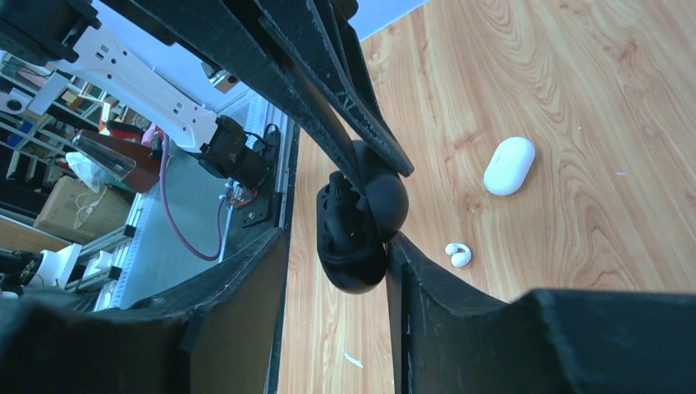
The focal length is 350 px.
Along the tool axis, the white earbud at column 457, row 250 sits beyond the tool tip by 112 mm.
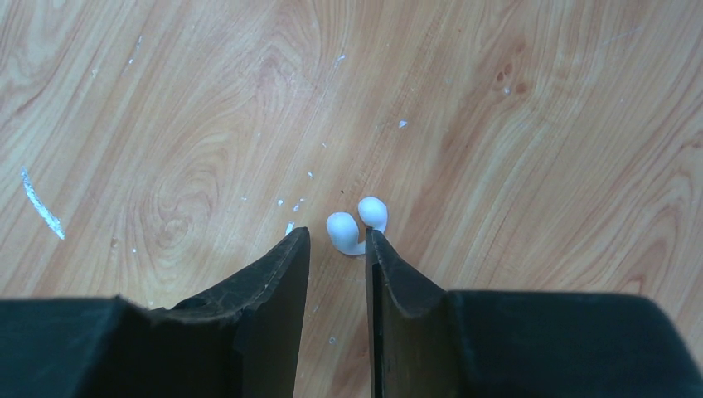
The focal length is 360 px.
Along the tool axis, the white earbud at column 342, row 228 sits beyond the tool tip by 7 mm.
